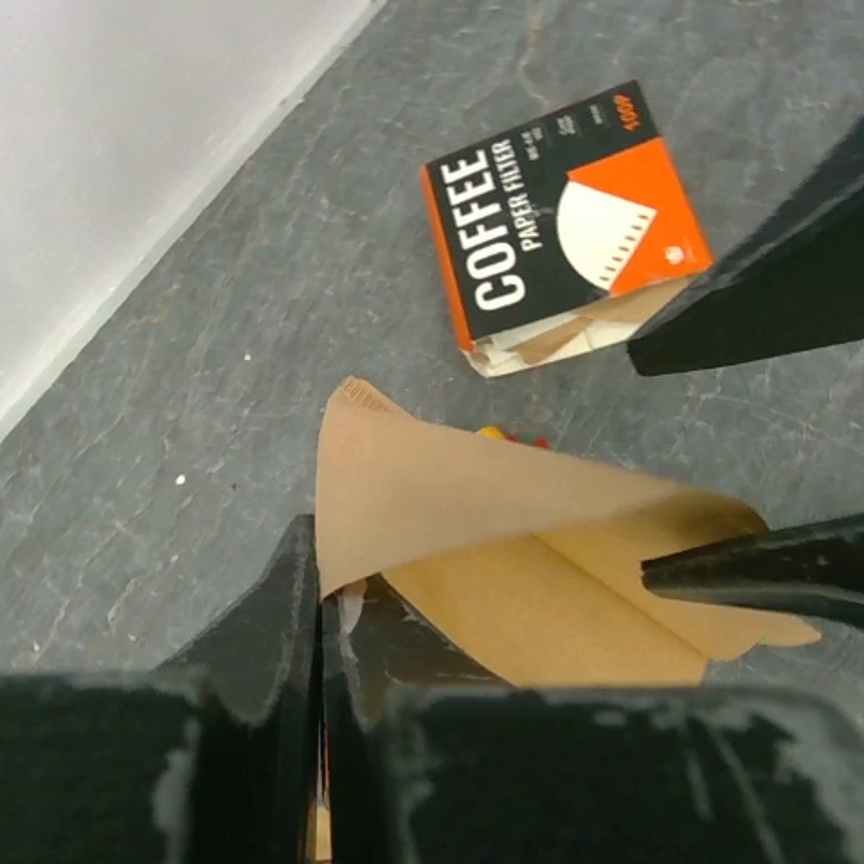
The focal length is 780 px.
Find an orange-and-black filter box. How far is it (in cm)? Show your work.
Location: (560, 215)
Edge pixels: (440, 254), (675, 172)
Span in the image = √((675 − 440)² + (254 − 172)²) = 249 px
Physical span ≈ 13.4 cm
Depth = focal length × physical span ÷ span in the image = 780 × 13.4 ÷ 249 = 42.0 cm
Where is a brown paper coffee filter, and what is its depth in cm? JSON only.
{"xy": [535, 602], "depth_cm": 14.6}
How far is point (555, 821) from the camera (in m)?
0.03
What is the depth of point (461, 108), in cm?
55.1
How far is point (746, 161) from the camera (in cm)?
46.8
